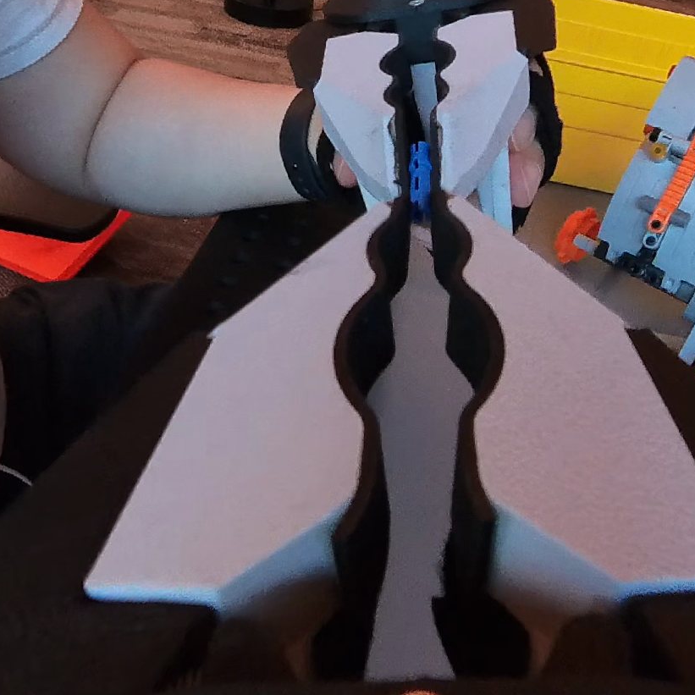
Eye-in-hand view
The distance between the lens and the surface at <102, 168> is 420 millimeters.
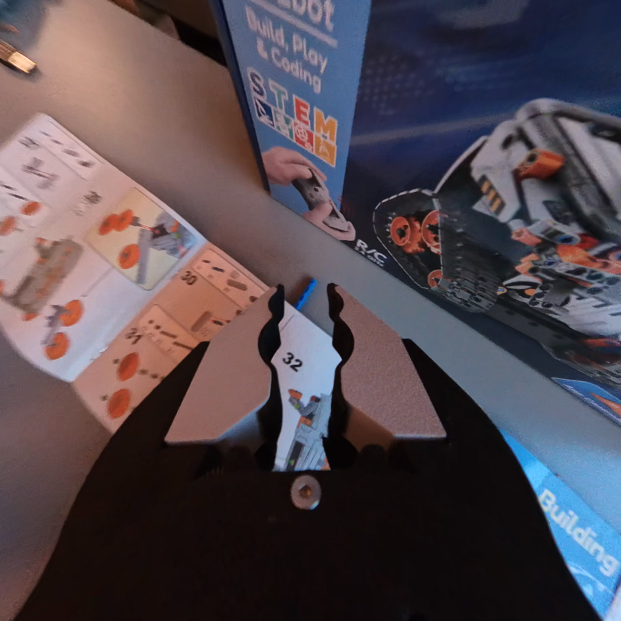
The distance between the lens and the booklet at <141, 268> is 170 millimeters.
